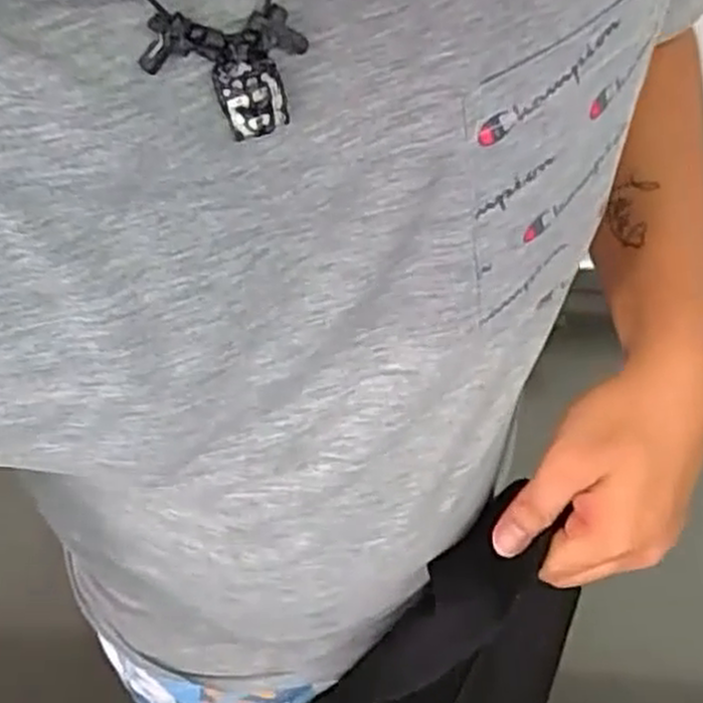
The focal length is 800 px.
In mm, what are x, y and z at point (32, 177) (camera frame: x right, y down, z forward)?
(-81, -44, 202)

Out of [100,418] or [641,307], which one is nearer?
[100,418]

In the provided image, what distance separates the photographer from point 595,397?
391mm

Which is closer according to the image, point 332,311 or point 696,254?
point 332,311

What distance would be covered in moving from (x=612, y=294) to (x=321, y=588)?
218 millimetres

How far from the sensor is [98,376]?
24.7cm

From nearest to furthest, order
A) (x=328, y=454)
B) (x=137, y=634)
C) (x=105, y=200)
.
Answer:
(x=105, y=200) → (x=328, y=454) → (x=137, y=634)

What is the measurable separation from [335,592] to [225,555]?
2.46 inches

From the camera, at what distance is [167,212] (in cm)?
22.4

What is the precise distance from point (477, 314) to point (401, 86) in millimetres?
94

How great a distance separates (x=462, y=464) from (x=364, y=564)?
7.1 centimetres

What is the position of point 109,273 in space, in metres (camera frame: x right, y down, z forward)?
(-0.068, -0.022, 0.225)

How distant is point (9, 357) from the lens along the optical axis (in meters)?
0.237

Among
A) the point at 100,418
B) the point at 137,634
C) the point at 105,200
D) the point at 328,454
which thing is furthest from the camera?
the point at 137,634

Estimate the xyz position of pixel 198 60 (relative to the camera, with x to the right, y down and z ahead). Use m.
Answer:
(-0.040, -0.076, 0.207)

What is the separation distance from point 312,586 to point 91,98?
267 millimetres

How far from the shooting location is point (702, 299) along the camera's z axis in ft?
1.338

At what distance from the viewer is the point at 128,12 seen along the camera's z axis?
19.6 centimetres

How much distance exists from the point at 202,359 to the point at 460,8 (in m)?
0.130

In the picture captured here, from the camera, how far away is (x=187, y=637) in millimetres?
520

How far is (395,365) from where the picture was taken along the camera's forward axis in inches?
11.99

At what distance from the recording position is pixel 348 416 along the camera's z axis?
31.5 centimetres

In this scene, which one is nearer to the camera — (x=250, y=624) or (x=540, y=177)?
(x=540, y=177)
